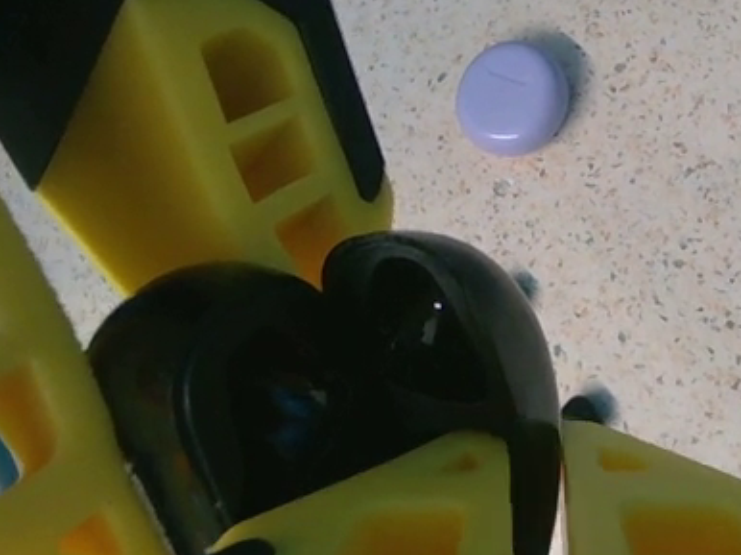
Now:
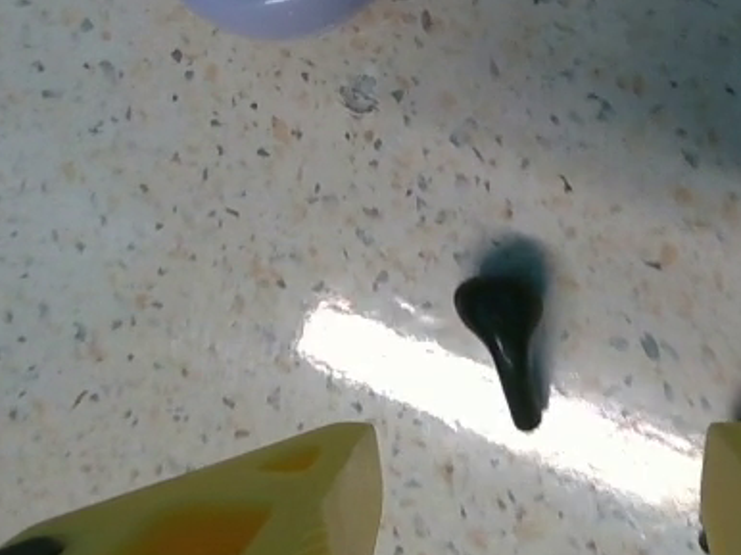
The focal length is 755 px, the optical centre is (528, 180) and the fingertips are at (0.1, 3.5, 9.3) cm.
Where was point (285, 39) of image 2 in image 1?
[487, 152]
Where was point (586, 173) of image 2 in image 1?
[571, 262]
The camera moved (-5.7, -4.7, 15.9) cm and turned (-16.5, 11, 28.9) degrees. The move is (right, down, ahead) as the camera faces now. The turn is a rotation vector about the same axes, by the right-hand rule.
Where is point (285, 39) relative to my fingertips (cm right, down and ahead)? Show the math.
In image 1: (487, 152)
Lens distortion: small
Without the rotation = (487, 152) rotated by (16.5, -11, -28.9) degrees = (272, -6)
Shift in y = -6 - 39 = -45 px
Pixels from centre = -6 - 180 = -186 px
Depth = (focal length * move down - pixels from centre * move ahead) / shift = (755 * (-4.7) - (-186) * 15.9) / (-45) = (-3548.5 - (-2957.4)) / (-45) = -591.1 / (-45) = 13.1 cm
Right of the camera = (x - centre x) * depth / focal length = (285 - 528) * 13.1 / 755 = -4.2 cm
Down from the camera = (y - centre y) * depth / focal length = (39 - 180) * 13.1 / 755 = -2.4 cm
From the fingertips = (right, down, depth) - fingertips = (-4.2, -2.4, 13.1) - (0.1, 3.5, 9.3) = (-4.3, -5.9, 3.8) cm
Between the fingers? no
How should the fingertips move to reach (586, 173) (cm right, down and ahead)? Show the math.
In image 1: (571, 262)
Lens distortion: small
Without the rotation = (571, 262) rotated by (16.5, -11, -28.9) degrees = (410, 56)
Shift in x = 410 - 586 = -176 px
Pixels from centre = 410 - 528 = -118 px
Depth = (focal length * move right - pixels from centre * move ahead) / shift = (755 * (-5.7) - (-118) * 15.9) / (-176) = (-4303.5 - (-1876.2)) / (-176) = -2427.3 / (-176) = 13.8 cm
Right of the camera = (x - centre x) * depth / focal length = (586 - 528) * 13.8 / 755 = 1.1 cm
Down from the camera = (y - centre y) * depth / focal length = (173 - 180) * 13.8 / 755 = -0.1 cm
From the fingertips = (right, down, depth) - fingertips = (1.1, -0.1, 13.8) - (0.1, 3.5, 9.3) = (1.0, -3.6, 4.5) cm
Between the fingers? no
